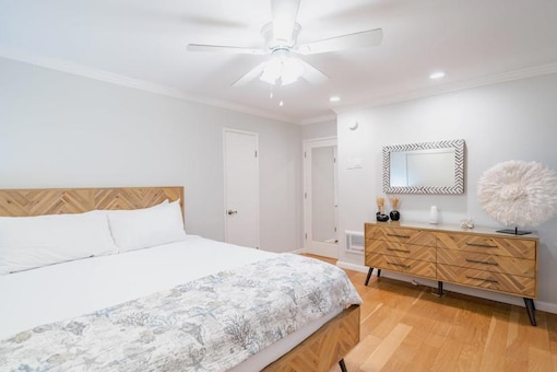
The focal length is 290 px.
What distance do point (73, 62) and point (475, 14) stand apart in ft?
10.6

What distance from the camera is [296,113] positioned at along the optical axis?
479 cm

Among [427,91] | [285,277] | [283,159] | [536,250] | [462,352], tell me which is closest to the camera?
[285,277]

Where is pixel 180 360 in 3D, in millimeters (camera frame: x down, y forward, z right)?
(657, 1041, -373)

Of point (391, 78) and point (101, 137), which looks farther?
point (391, 78)

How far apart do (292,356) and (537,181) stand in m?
2.85

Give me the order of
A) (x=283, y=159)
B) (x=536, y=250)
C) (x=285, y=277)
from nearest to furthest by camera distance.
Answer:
(x=285, y=277), (x=536, y=250), (x=283, y=159)

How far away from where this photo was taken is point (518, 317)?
301 cm

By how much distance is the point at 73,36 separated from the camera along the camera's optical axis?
2.07 m

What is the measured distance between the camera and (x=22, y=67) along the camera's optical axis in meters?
2.25

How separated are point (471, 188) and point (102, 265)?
3818mm

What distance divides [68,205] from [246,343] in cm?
218

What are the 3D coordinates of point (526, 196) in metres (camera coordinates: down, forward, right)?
(0.10, 2.93, 2.28)

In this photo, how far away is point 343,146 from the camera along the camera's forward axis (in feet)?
14.6

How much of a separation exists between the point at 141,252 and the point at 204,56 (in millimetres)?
1801

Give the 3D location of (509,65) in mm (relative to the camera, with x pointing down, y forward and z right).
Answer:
(-1173, 3089, 2225)

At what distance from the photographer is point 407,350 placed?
2404mm

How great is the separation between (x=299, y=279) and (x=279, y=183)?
10.5 ft

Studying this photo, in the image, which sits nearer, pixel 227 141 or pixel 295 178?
pixel 227 141

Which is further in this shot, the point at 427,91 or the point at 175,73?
the point at 427,91

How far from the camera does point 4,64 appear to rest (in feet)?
7.10

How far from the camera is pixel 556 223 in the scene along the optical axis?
3.10 meters

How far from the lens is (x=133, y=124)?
9.84 ft
